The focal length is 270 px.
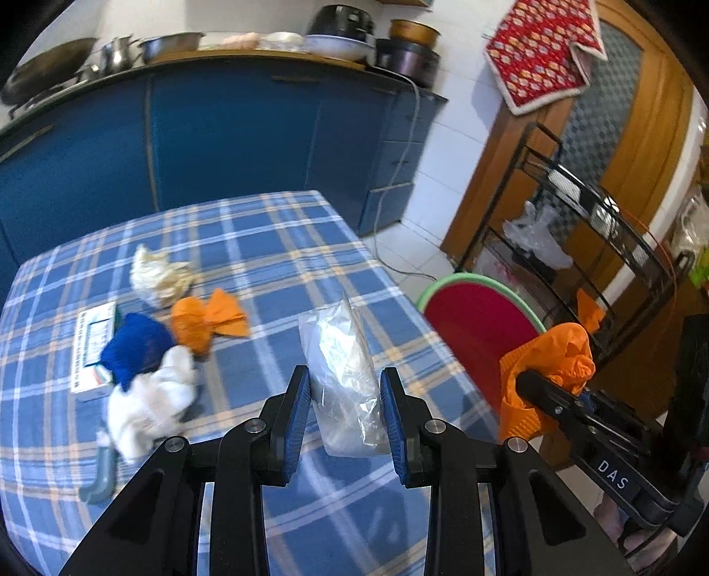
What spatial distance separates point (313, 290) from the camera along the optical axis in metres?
0.28

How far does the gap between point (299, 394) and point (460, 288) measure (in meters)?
0.36

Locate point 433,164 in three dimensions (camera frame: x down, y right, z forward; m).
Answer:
(-0.733, 0.450, 1.267)

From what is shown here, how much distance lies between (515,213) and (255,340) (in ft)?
4.19

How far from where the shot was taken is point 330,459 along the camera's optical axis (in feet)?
0.56

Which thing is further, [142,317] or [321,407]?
[142,317]

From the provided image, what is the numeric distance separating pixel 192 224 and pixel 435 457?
0.38 meters

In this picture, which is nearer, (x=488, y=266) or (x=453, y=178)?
(x=488, y=266)

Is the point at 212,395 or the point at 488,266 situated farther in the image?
the point at 488,266

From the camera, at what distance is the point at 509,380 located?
141mm

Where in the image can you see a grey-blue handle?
[100,476]

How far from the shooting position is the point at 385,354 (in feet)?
0.80

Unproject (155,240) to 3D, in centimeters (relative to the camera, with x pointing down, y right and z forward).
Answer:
(-8.1, -25.3, 28.7)

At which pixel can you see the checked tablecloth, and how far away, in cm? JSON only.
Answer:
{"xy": [284, 248], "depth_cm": 31.6}

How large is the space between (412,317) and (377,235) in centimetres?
122.6

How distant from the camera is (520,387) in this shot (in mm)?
134

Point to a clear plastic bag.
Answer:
(341, 367)

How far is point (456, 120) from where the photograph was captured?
1.05 meters

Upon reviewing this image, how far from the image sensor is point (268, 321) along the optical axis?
24.3 cm

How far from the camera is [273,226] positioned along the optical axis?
1.140ft

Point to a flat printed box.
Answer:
[91,345]
